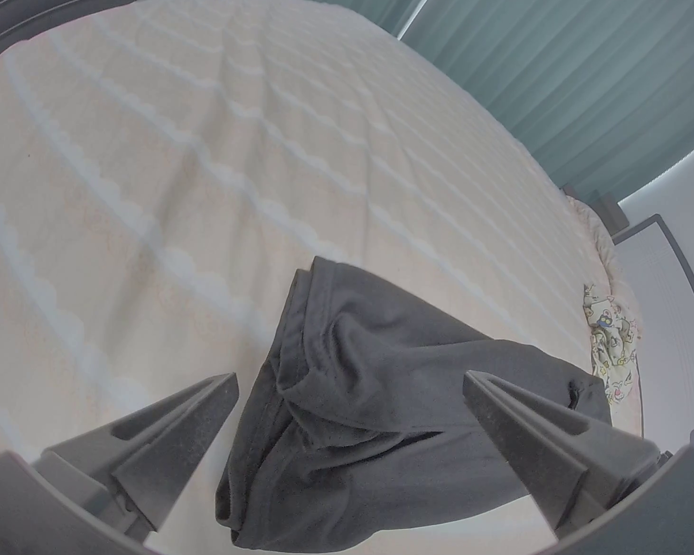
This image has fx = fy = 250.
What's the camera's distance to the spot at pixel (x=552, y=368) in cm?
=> 26.1 centimetres
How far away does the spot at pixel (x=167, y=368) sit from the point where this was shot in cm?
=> 11.3 centimetres
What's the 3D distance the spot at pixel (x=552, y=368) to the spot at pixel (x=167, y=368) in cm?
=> 40.5 centimetres
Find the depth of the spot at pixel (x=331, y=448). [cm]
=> 12.2 centimetres
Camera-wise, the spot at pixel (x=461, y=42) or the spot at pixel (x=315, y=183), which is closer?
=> the spot at pixel (x=315, y=183)
